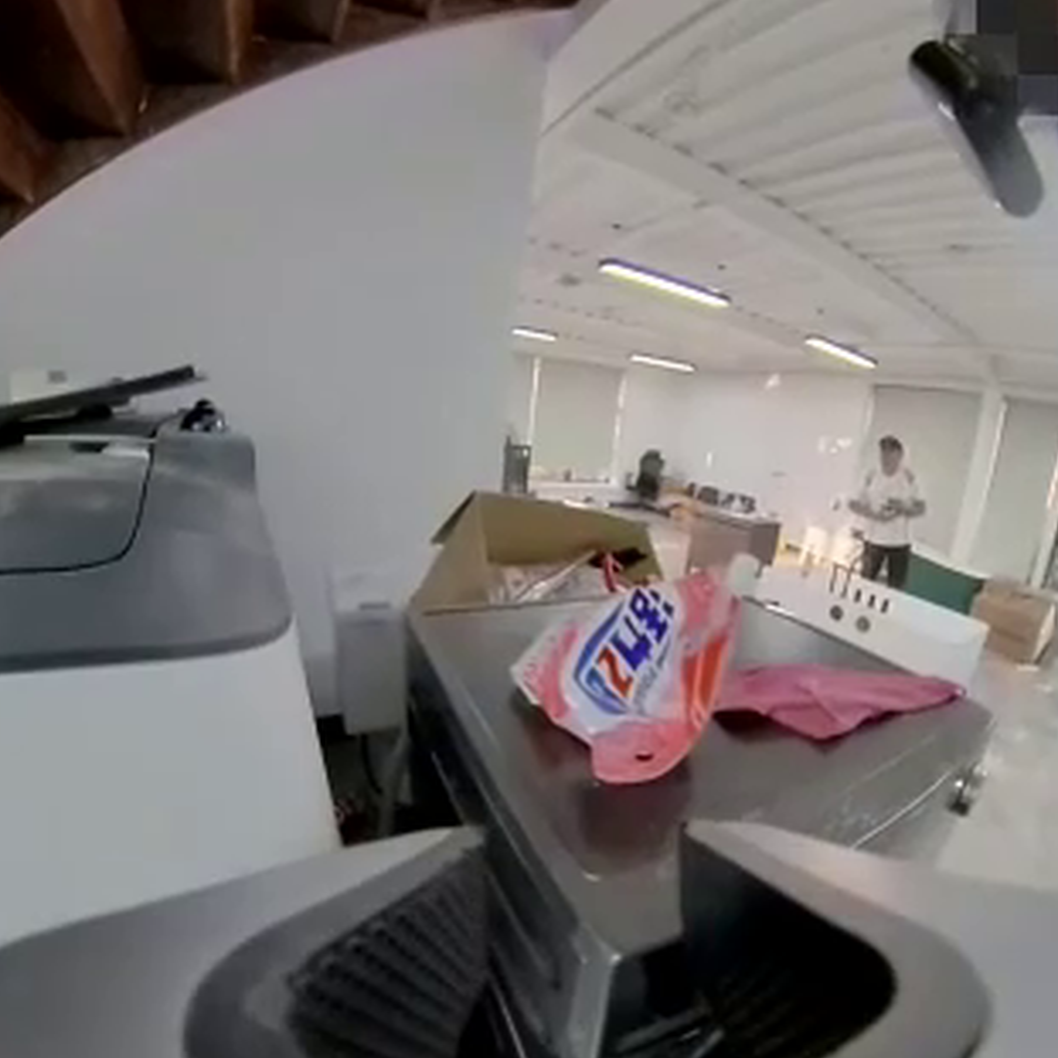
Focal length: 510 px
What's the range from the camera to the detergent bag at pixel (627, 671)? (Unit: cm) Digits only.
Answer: 41
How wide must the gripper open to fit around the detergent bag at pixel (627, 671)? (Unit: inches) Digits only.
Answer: 7
